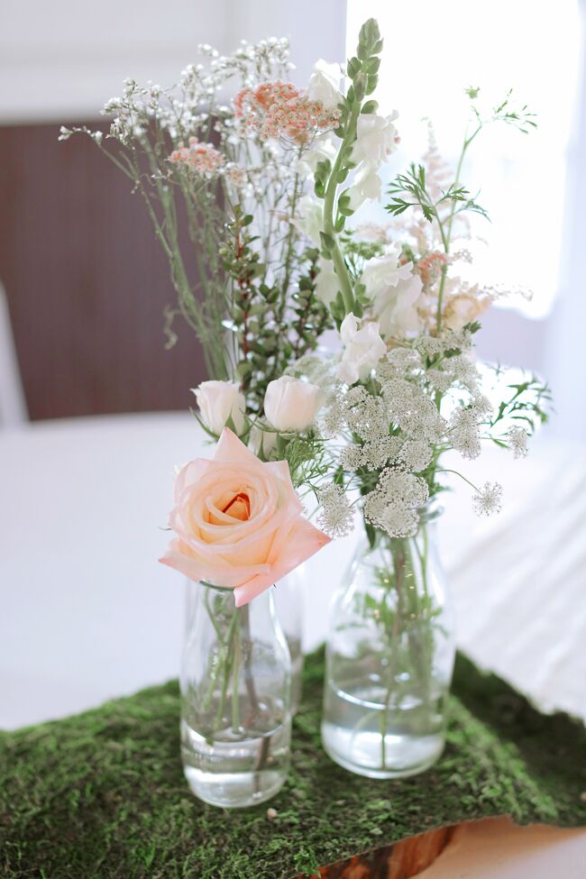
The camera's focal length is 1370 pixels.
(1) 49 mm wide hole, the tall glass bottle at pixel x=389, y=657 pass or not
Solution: nope
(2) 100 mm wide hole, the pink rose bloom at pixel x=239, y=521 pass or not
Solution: yep
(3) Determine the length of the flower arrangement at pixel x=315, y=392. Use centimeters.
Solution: roughly 40.9 cm
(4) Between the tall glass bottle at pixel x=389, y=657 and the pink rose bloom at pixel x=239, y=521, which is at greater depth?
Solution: the tall glass bottle
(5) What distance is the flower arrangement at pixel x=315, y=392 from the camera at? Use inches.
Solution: roughly 28.6 in
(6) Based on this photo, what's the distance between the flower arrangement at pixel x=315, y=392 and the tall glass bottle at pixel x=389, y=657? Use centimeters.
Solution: roughly 20.3 cm
